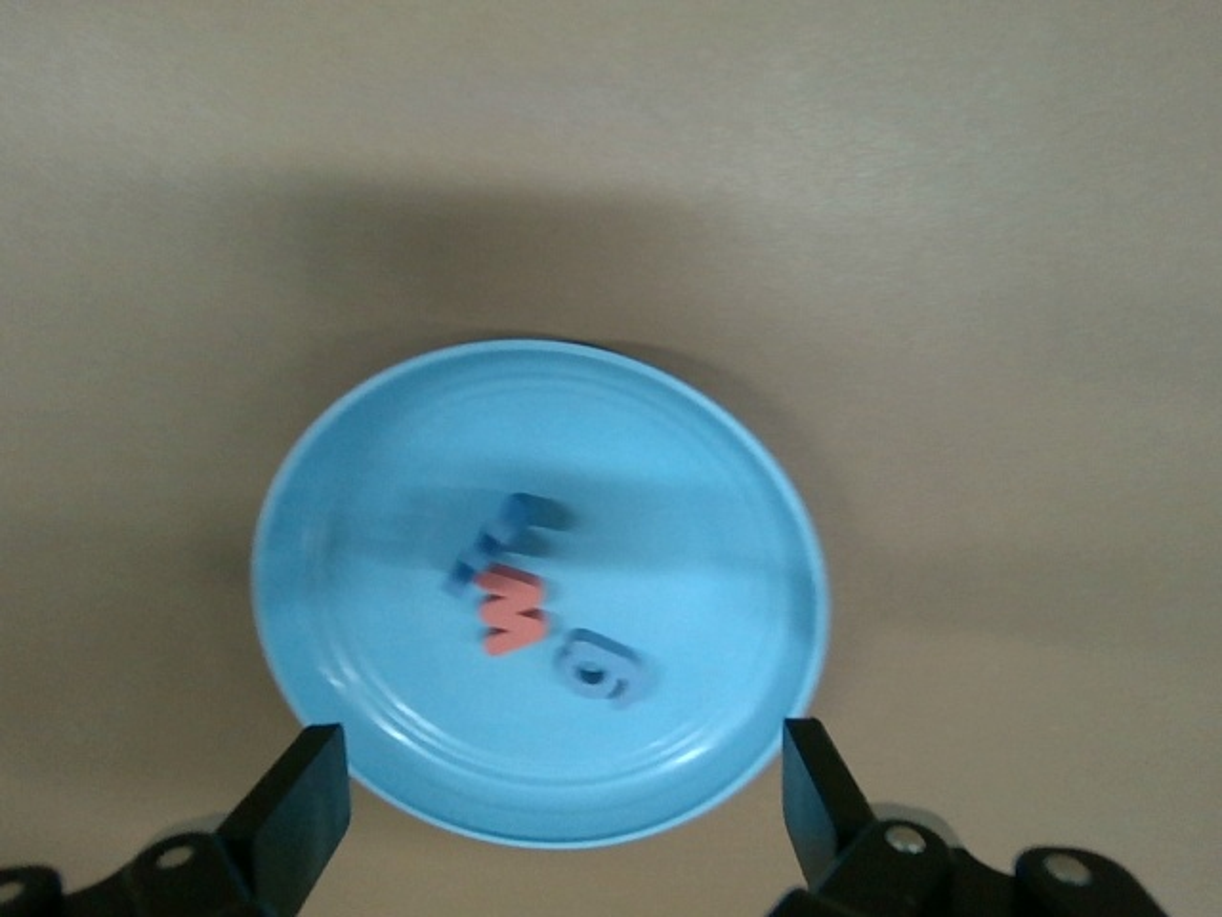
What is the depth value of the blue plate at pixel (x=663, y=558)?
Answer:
Approx. 26.6cm.
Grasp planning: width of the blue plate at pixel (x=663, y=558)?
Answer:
Approx. 19.6cm.
